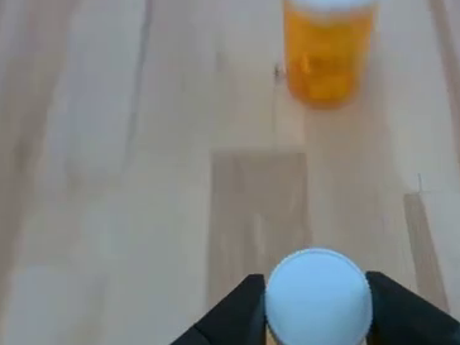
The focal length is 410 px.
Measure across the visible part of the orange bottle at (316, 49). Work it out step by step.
Real size: about 3.8 cm
Opposite edges: (286, 49), (367, 49)
Apparent size = 367 - 286 = 81 px
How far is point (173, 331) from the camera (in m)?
0.171
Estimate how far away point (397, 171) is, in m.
0.198
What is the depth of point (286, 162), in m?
0.202
